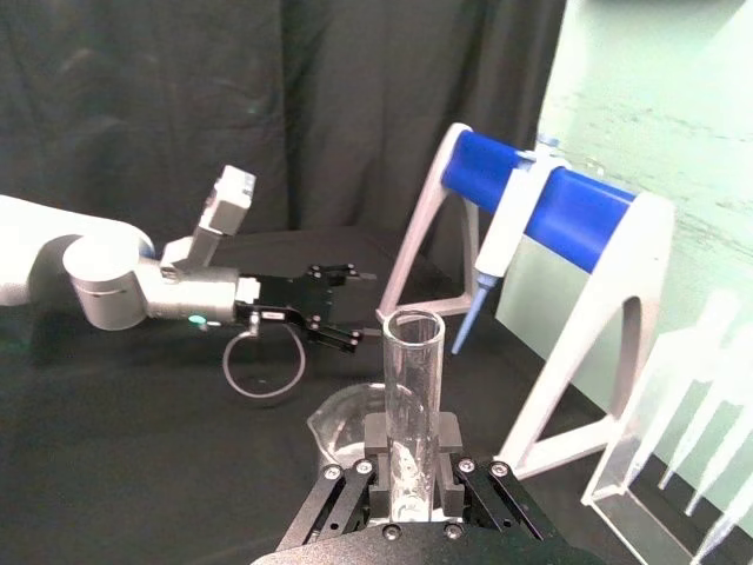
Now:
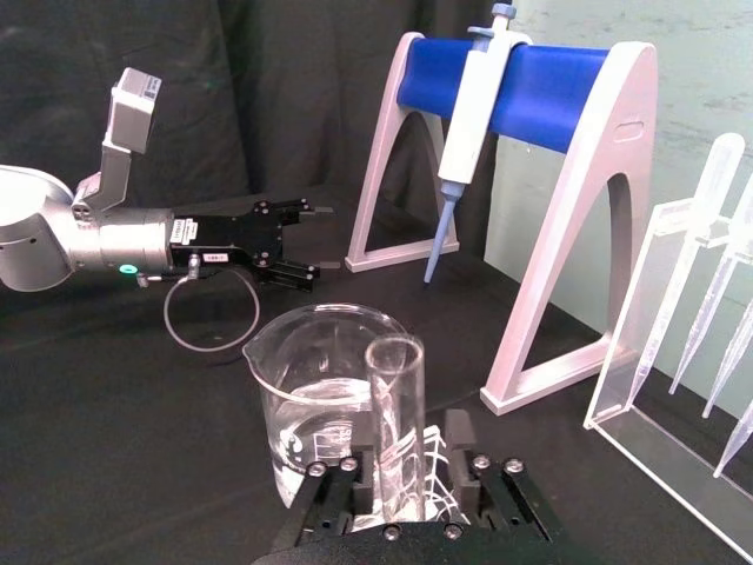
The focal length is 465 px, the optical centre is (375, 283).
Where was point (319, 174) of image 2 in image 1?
[353, 217]
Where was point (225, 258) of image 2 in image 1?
[281, 316]
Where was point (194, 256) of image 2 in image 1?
[255, 313]
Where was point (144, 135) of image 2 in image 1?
[237, 223]
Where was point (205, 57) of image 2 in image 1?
[264, 107]
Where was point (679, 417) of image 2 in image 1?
[668, 503]
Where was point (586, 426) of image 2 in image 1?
[584, 502]
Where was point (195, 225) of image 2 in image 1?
[258, 285]
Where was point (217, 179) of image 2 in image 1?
[260, 215]
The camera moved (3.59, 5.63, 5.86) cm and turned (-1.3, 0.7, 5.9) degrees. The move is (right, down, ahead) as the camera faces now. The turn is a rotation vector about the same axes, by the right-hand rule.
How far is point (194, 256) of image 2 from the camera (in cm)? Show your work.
Match in image 1: (255, 313)
Lens distortion: small
Without the rotation = (255, 313) rotated by (1.3, -0.7, -5.9) degrees = (252, 315)
Shift in y = 315 - 256 = 59 px
Pixels from centre = 315 - 283 = 32 px
Depth = (focal length * move down - pixels from centre * move ahead) / shift = (465 * 5.63 - 32 * 5.86) / 59 = (2617.95 - 187.52) / 59 = 2430.43 / 59 = 41.2 cm
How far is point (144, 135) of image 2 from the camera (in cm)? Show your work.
Match in image 1: (237, 223)
Lens distortion: small
Without the rotation = (237, 223) rotated by (1.3, -0.7, -5.9) degrees = (224, 227)
Shift in y = 227 - 135 = 92 px
Pixels from centre = 227 - 283 = -56 px
Depth = (focal length * move down - pixels from centre * move ahead) / shift = (465 * 5.63 - (-56) * 5.86) / 92 = (2617.95 - (-328.16)) / 92 = 2946.11 / 92 = 32.0 cm
